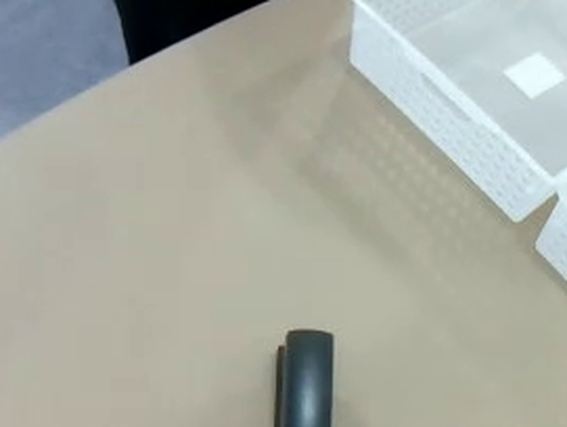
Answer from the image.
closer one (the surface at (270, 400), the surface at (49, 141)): surface at (270, 400)
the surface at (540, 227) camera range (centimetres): 56
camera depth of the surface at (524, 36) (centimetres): 67
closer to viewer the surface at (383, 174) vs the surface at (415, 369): surface at (415, 369)
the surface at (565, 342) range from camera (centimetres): 51
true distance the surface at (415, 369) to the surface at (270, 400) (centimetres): 10
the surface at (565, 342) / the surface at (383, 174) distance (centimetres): 18
